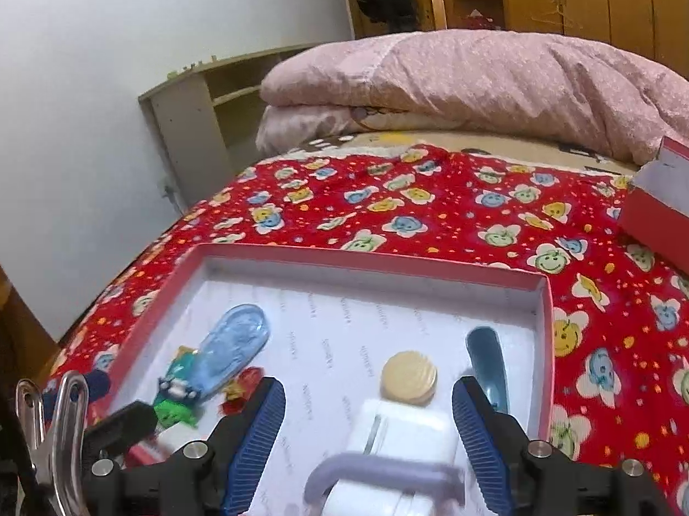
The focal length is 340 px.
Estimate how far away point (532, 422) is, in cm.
15.5
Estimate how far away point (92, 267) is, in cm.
103.3
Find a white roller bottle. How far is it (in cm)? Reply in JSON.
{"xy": [387, 509], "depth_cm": 11.7}
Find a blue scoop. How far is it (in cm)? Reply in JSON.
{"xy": [485, 365], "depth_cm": 17.4}
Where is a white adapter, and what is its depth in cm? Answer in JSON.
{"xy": [398, 433], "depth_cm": 15.4}
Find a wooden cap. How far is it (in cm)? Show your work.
Location: (409, 374)
Endpoints: (382, 372), (437, 382)
Span in the image = sqrt((437 - 382)**2 + (382 - 372)**2) = 56 px
Physical span ~ 3.1 cm
Distance = focal length * physical span / span in the image = 340 * 3.1 / 56 = 18.8 cm
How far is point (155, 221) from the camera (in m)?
1.296
